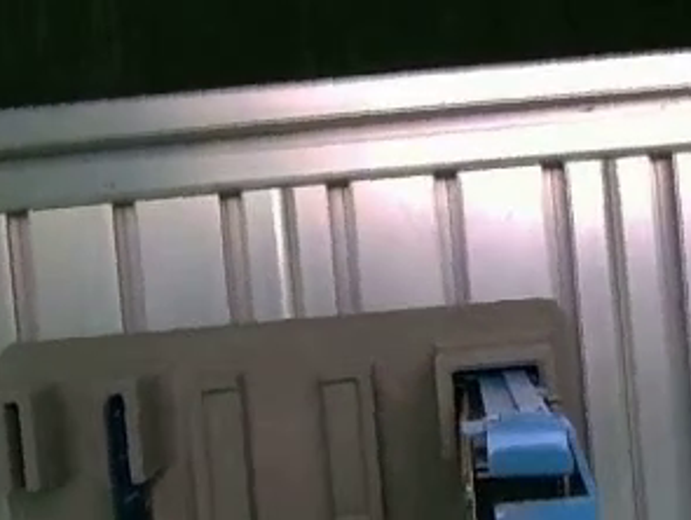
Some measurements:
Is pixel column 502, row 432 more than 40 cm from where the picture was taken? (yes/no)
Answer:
No.
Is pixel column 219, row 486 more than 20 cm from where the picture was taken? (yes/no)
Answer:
Yes.
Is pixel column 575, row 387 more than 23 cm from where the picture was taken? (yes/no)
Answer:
Yes.
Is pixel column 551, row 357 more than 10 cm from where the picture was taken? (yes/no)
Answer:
Yes.
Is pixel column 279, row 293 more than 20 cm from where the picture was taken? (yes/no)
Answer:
Yes.
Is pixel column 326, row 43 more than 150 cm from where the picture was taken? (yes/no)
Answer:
No.
